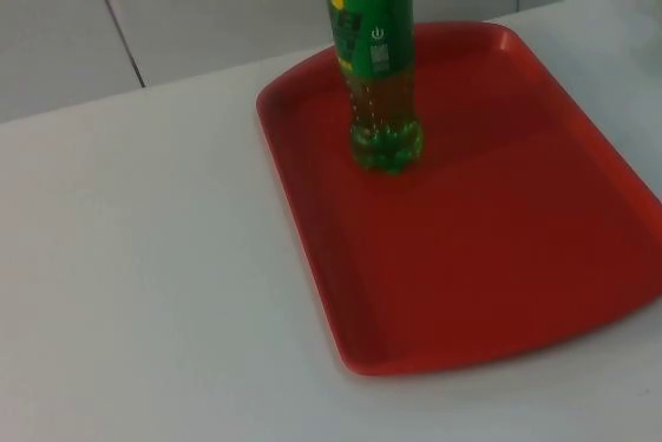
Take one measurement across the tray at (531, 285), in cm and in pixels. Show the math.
True size ≈ 25.8 cm
Edge pixels: (302, 243), (607, 140)
Size in the image = √((607 − 302)² + (243 − 140)²) = 322 px
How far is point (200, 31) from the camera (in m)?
0.688
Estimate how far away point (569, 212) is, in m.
0.549
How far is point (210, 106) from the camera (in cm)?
68.5
